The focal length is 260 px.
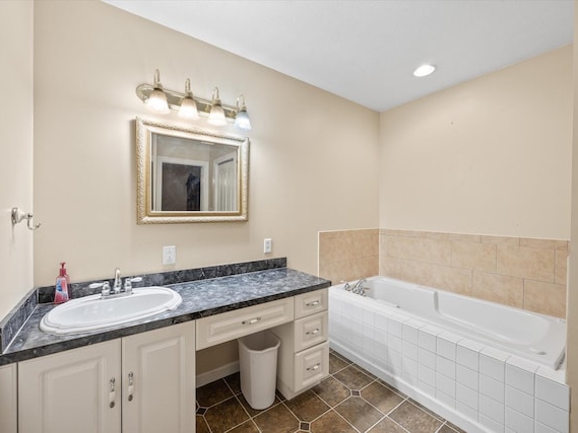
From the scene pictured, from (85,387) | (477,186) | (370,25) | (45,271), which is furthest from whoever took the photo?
(477,186)

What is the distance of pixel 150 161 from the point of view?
1.60 m

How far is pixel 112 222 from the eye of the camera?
4.94ft

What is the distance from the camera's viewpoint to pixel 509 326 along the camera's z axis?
2129 millimetres

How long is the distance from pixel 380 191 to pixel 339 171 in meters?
0.70

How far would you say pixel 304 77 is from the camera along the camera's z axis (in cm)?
233

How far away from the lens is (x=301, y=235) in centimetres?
240

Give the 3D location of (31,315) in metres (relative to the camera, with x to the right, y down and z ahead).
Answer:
(-1.19, 0.46, 1.17)

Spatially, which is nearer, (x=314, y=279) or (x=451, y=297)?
(x=314, y=279)

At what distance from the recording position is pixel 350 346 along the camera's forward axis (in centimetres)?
225

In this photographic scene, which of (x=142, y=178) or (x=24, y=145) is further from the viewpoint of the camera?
(x=142, y=178)

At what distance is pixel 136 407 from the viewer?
3.65 feet

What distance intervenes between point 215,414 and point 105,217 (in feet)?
4.52

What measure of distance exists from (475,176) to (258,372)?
240 centimetres

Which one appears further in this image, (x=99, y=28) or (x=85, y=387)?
(x=99, y=28)

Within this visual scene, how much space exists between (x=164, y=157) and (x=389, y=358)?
84.1 inches

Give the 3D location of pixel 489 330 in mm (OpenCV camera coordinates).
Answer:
(1667, 951, 2228)

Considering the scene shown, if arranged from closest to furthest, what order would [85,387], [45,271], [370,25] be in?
[85,387], [45,271], [370,25]

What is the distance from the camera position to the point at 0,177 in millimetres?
923

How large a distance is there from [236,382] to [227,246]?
1008 millimetres

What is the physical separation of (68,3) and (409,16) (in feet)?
6.41

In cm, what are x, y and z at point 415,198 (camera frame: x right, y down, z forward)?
(134, -19, 280)

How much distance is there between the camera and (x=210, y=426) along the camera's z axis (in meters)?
1.51
